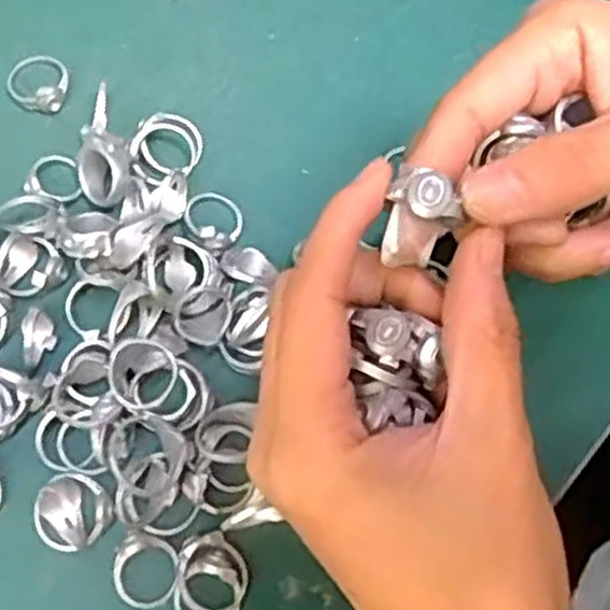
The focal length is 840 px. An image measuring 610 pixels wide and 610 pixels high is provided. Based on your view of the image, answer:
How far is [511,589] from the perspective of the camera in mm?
192

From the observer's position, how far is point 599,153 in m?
0.20

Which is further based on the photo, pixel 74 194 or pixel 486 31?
pixel 486 31

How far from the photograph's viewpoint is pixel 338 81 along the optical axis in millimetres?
326

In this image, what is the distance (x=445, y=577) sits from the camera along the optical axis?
190 mm

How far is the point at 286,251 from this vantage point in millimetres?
307

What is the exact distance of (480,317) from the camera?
0.20 meters

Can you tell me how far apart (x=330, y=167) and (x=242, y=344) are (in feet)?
0.26

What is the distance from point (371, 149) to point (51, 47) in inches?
5.20

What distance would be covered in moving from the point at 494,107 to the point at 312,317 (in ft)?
0.23

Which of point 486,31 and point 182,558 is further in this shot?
point 486,31

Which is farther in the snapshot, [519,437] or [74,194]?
[74,194]

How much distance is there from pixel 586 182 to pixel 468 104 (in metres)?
0.03

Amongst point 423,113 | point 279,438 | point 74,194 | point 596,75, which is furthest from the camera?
point 423,113

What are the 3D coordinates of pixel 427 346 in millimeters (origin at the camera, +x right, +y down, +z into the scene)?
(30, 10, 215)

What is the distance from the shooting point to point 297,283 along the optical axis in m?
0.20

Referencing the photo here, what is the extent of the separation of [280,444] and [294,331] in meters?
0.03

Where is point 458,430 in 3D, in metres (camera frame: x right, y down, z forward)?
(0.034, 0.028, 0.199)

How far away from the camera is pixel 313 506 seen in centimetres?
19.0

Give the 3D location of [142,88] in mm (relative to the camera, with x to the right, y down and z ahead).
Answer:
(-63, -84, 317)

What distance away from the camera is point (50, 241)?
29.2 centimetres

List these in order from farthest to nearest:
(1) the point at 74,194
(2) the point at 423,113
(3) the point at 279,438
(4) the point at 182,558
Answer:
(2) the point at 423,113 → (1) the point at 74,194 → (4) the point at 182,558 → (3) the point at 279,438

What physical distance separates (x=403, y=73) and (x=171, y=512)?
0.19 metres
